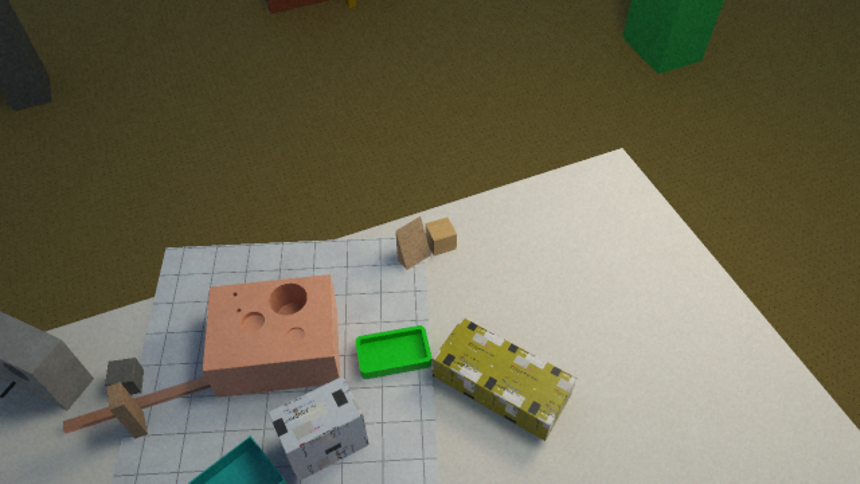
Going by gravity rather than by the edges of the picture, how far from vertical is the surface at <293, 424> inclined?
90°
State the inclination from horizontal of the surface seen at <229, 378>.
90°
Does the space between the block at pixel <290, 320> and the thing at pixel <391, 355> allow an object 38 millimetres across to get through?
No
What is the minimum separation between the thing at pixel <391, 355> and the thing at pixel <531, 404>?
11 millimetres
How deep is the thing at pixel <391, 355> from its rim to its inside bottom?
14 millimetres
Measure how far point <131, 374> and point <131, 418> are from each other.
79 millimetres
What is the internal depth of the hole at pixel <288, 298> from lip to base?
51 millimetres
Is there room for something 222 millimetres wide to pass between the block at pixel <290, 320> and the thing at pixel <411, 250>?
No
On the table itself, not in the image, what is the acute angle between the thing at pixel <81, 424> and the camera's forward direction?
70°
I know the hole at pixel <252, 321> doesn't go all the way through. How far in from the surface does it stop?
9 millimetres
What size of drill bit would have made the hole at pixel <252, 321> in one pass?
33 millimetres
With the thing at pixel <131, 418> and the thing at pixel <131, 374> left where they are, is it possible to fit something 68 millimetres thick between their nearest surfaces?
No
